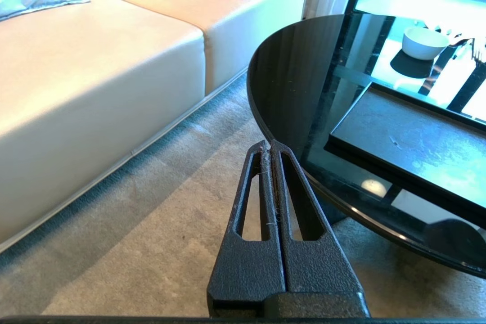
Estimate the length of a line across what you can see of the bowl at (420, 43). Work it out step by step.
Actual span: about 10.7 cm
Edge pixels: (403, 39), (443, 49)
Span in the image = sqrt((443 - 403)^2 + (49 - 39)^2) = 41 px
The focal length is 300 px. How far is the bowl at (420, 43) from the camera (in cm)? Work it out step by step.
Depth = focal length * actual span / span in the image = 300 * 10.7 / 41 = 78.3 cm
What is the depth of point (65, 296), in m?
0.760
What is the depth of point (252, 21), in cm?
115.0
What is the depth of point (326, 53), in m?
0.812
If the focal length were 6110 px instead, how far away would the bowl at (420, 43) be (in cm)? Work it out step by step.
Depth = focal length * actual span / span in the image = 6110 * 10.7 / 41 = 1594.6 cm
